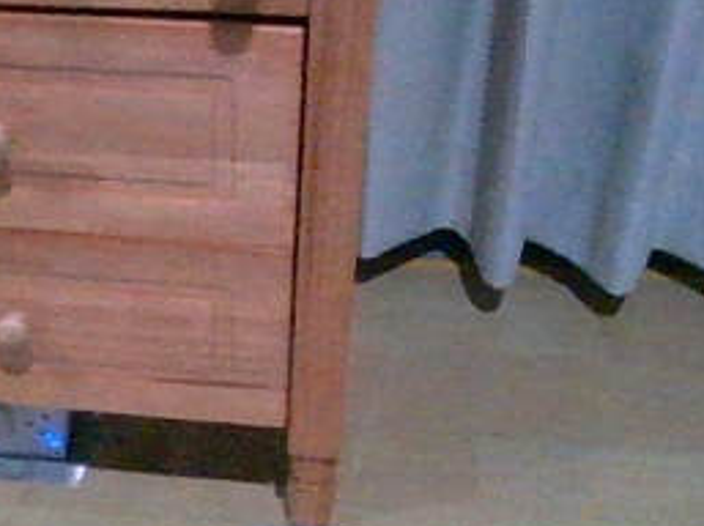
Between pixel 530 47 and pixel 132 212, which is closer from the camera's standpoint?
pixel 132 212

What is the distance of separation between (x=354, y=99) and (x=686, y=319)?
67.4 cm

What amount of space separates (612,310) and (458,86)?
344 millimetres

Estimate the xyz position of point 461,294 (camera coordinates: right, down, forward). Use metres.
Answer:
(0.116, 0.035, 1.211)

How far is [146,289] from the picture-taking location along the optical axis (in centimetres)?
71.5

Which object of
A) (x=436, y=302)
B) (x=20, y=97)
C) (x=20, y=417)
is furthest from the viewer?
(x=436, y=302)

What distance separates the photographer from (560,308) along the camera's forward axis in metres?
1.200

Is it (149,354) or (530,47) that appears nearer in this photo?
(149,354)

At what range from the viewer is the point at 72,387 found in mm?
756

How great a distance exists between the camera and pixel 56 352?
0.742m

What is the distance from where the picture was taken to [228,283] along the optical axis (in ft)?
2.333

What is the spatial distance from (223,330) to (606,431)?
1.504ft

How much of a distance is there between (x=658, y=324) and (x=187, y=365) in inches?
24.08

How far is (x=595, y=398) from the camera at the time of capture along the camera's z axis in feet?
3.530

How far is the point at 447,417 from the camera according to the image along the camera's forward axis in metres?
1.035

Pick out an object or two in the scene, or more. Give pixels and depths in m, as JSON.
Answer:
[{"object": "floor", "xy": [669, 423], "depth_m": 1.051}]

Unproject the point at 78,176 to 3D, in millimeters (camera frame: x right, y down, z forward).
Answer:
(-172, -54, 671)

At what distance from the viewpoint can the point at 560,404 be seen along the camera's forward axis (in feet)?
3.493
